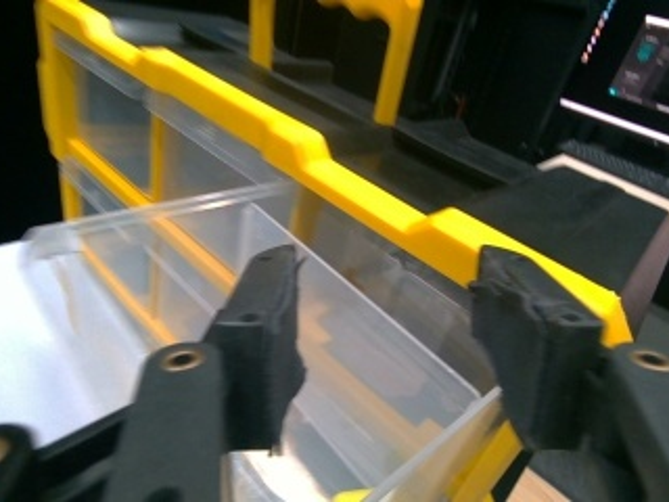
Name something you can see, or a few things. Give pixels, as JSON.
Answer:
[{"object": "clear drawer", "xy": [197, 224]}]

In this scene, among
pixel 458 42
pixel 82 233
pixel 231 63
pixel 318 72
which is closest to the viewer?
pixel 82 233

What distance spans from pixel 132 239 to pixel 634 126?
1503 mm

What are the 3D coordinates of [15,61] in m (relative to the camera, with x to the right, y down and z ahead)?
(-0.613, -0.365, 0.887)

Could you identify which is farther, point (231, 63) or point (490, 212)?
point (231, 63)

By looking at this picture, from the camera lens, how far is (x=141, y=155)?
0.985 ft

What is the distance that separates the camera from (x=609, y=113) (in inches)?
51.76

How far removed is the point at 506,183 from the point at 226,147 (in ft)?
0.441

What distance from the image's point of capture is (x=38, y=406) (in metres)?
0.396

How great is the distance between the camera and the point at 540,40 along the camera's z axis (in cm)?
147.5

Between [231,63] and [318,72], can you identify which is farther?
[318,72]

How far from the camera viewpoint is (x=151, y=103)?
0.252 meters

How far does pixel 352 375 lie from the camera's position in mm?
173

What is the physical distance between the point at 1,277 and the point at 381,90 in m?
0.489

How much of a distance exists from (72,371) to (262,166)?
13.50 inches

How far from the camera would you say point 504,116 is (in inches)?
63.49

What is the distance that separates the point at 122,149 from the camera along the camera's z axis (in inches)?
12.39

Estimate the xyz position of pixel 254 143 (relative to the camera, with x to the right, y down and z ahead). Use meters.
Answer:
(-0.036, -0.049, 0.207)
